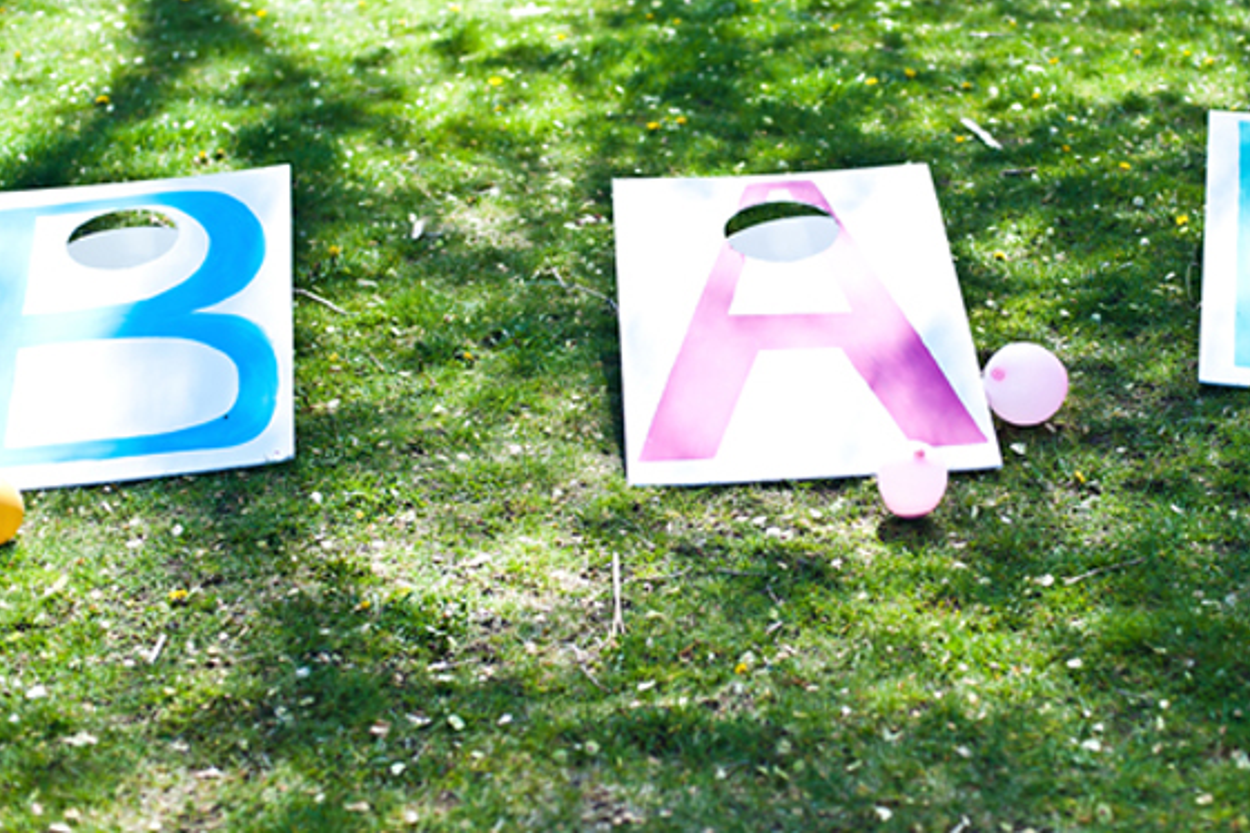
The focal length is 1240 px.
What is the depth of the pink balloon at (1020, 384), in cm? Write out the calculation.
Endpoints: (983, 382), (1068, 382)
Actual size ~ 26.5 cm
Size in the image = 1068 - 983 = 85 px
Depth = focal length * actual size / size in the image = 1240 * 26.5 / 85 = 386.6 cm
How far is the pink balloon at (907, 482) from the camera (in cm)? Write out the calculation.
Endpoints: (882, 501), (945, 467)
Actual size ~ 20.5 cm
Size in the image = sqrt((945 - 882)**2 + (501 - 467)**2) = 72 px
Depth = focal length * actual size / size in the image = 1240 * 20.5 / 72 = 353.1 cm
